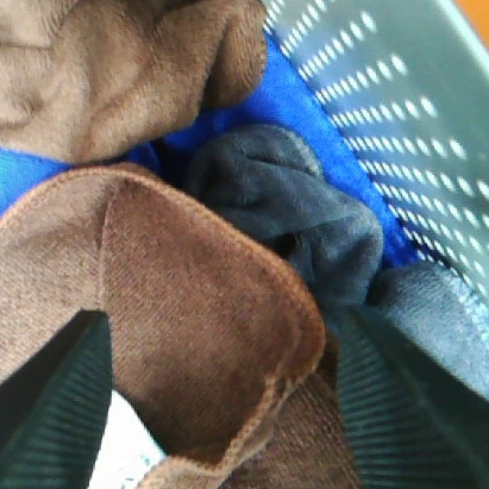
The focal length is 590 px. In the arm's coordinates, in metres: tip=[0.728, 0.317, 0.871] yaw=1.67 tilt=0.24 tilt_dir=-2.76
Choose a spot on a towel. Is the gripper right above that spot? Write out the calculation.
Towel: pixel (177, 276)
Spot straight below the gripper: (229, 293)
Error right in the picture: about -0.015 m
Error up in the picture: about 0.002 m
Picture right, in the arm's axes = (cos(yaw), sin(yaw)) = (cos(1.67), sin(1.67)) = (-0.099, 0.995)
Picture up, in the arm's axes = (-sin(yaw), cos(yaw)) = (-0.995, -0.099)
Move = error right * picture right + error up * picture up = -0.015 * (-0.099, 0.995) + 0.002 * (-0.995, -0.099) = (-0.001, -0.015) m
Target = tip + move = (0.728, 0.317) + (-0.001, -0.015) = (0.727, 0.302) m
Distance to move = sqrt((-0.001)^2 + (-0.015)^2) = 0.015 m
Lined up (within 0.02 m)? 0.015 < 0.02, so yes
